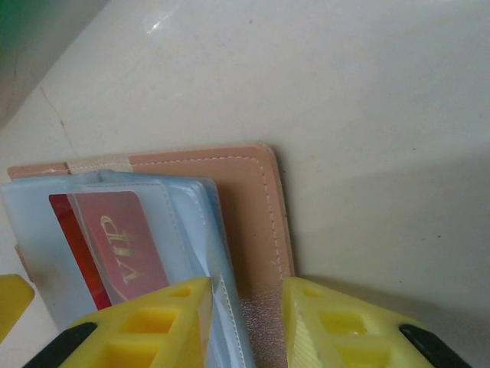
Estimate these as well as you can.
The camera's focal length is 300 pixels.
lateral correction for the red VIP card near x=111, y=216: left
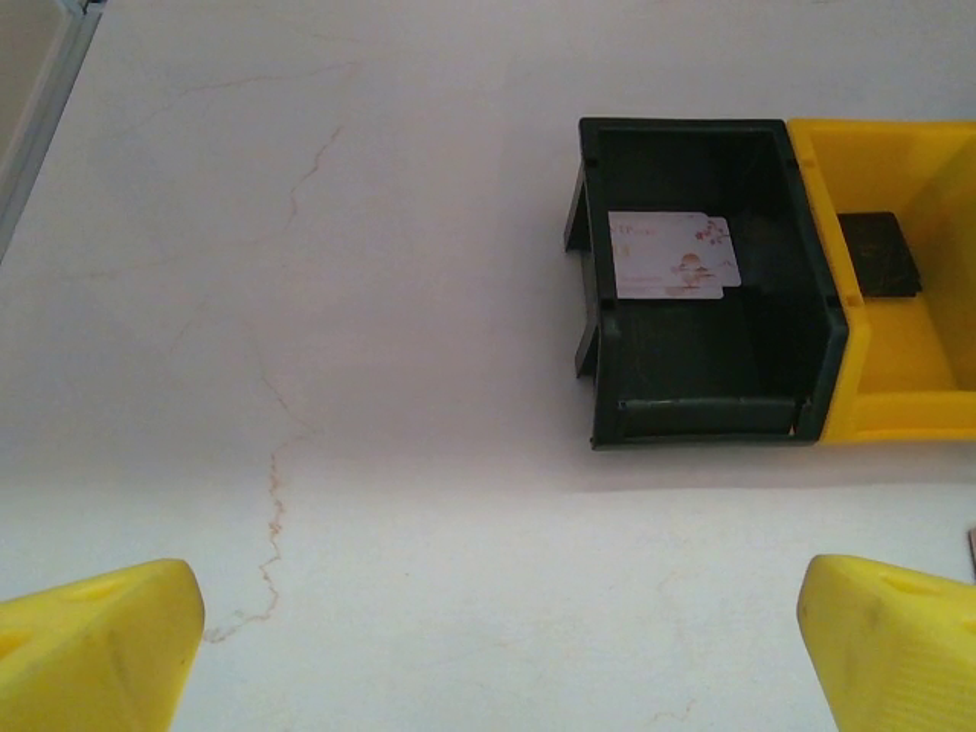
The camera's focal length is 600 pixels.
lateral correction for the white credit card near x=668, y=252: right
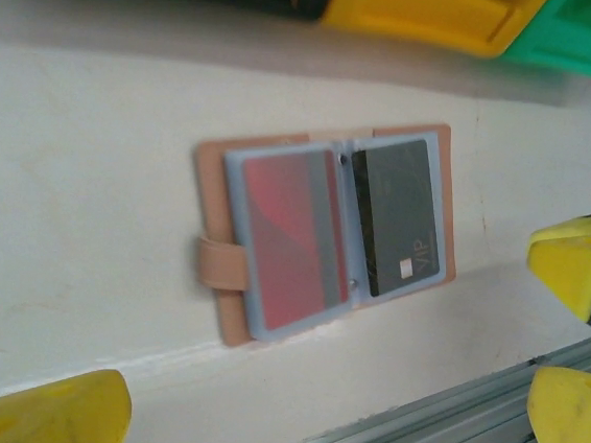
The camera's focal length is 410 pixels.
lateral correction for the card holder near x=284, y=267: left
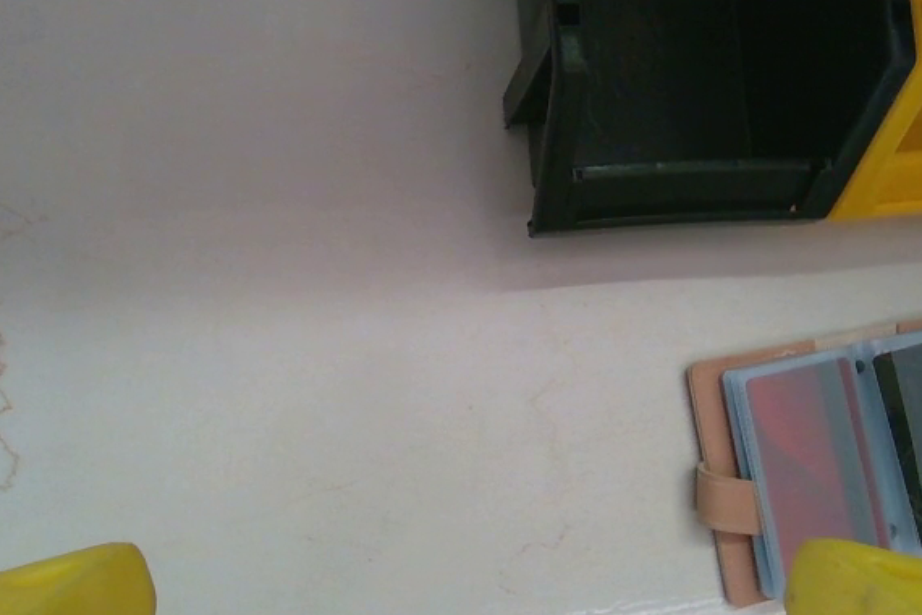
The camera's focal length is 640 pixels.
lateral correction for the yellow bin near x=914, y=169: right
